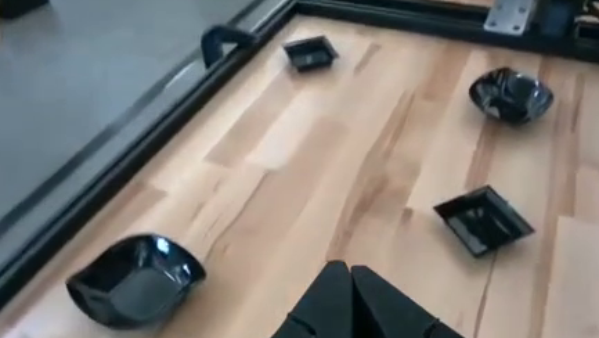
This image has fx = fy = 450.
Prompt: What's the z-distance of the spot at pixel <93, 39> from the camera? In m, please.
Response: From the lens, the spot at pixel <93, 39> is about 2.63 m away.

Prompt: I'd like to know which is nearer the camera: the spot at pixel <83, 119> or the spot at pixel <206, 223>.
Response: The spot at pixel <83, 119> and the spot at pixel <206, 223> differ in depth, and the closer of them is the spot at pixel <206, 223>.

Prompt: please estimate depth for the spot at pixel <466, 33>
In m, please.
Response: Relative to the camera, the spot at pixel <466, 33> sits at a depth of 0.62 m.

Prompt: Relative to the spot at pixel <161, 333>, how far back does the spot at pixel <152, 67> sit? In m, please.
Response: Measured from the camera, the spot at pixel <152, 67> sits behind the spot at pixel <161, 333> by 2.01 m.

Prompt: What's the depth of the spot at pixel <163, 72> in this frame? In m, please.
Response: The spot at pixel <163, 72> sits 2.32 m from the camera.

Prompt: Give an estimate of the distance between the spot at pixel <163, 72> and the spot at pixel <93, 39>. In m, please.
Response: From the spot at pixel <163, 72> to the spot at pixel <93, 39> it is 0.63 m.

